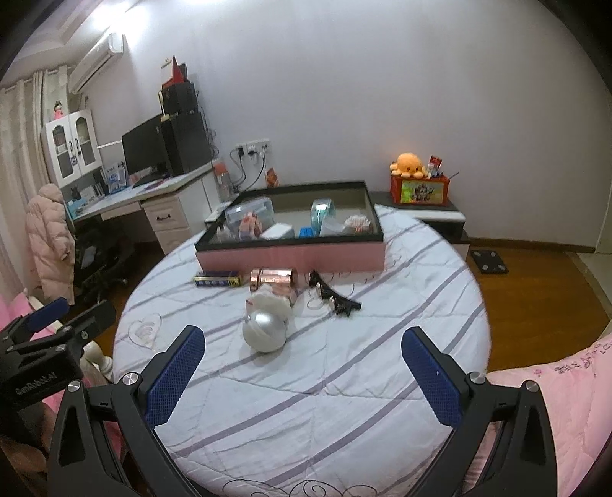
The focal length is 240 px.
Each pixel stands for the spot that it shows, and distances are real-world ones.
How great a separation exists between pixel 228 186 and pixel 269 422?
1510mm

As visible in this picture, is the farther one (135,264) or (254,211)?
(135,264)

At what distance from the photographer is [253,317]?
0.742ft

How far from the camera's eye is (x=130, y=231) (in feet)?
6.813

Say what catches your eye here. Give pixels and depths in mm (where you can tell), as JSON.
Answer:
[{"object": "blue-and-yellow flat box", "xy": [217, 280], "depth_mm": 337}, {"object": "white toy", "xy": [270, 302], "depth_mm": 247}, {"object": "pink quilt", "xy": [555, 390]}, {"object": "pink box", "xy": [291, 258], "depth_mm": 327}, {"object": "rose-gold cylinder", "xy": [274, 279], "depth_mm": 279}, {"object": "silver ball", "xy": [265, 331], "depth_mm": 218}]

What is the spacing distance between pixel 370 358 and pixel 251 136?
149.3cm

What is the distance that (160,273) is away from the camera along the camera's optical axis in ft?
1.272

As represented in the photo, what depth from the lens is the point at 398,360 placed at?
0.202 m

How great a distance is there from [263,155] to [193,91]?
664 millimetres

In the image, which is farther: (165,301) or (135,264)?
(135,264)

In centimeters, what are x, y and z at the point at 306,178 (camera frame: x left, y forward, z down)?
(-3.5, 144.7, -53.6)

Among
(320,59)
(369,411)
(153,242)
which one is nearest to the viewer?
(369,411)

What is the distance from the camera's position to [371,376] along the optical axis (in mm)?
195

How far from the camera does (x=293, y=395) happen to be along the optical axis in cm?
19.1

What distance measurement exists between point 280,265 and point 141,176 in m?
1.959

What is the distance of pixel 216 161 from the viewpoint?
4.571 feet

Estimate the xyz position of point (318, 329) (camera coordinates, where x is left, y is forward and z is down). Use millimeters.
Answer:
(-19, 253, 74)

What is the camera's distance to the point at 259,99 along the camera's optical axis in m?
1.183
